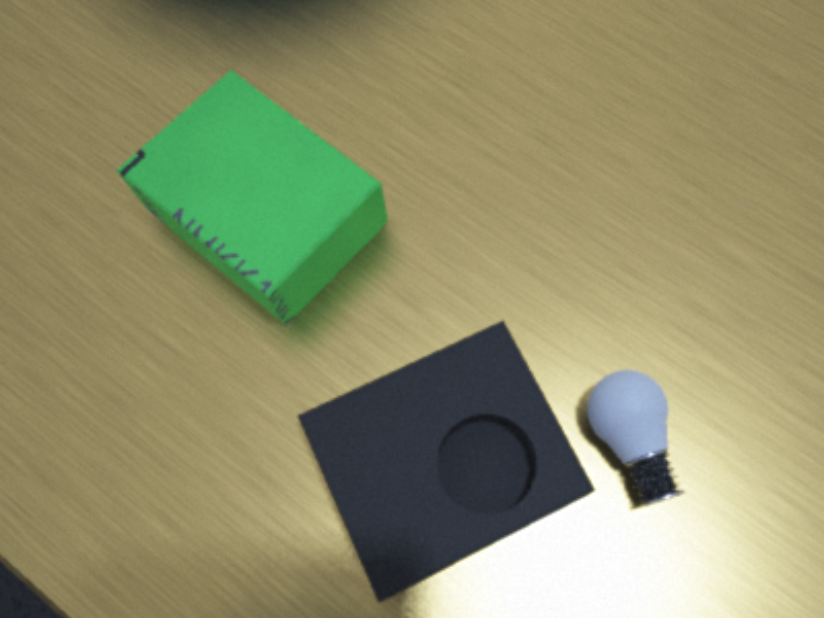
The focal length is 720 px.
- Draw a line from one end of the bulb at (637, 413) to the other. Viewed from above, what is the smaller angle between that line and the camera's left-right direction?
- 74°.
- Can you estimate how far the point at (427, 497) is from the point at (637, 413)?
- 57 mm.
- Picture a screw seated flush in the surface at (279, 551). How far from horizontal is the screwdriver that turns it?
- 90°.
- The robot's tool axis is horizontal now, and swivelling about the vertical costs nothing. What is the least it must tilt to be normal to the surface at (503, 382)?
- 90°.
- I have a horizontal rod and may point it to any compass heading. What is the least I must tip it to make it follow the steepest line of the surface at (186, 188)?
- 0°.
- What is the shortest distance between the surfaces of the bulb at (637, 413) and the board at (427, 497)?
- 8 mm.
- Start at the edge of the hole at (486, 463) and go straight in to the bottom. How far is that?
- 9 mm.
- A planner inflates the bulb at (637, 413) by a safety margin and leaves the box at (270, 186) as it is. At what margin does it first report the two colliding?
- 80 mm.
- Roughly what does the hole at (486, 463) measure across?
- 26 mm.
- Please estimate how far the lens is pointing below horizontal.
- 68°.
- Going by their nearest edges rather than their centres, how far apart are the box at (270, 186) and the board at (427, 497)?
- 29 mm.
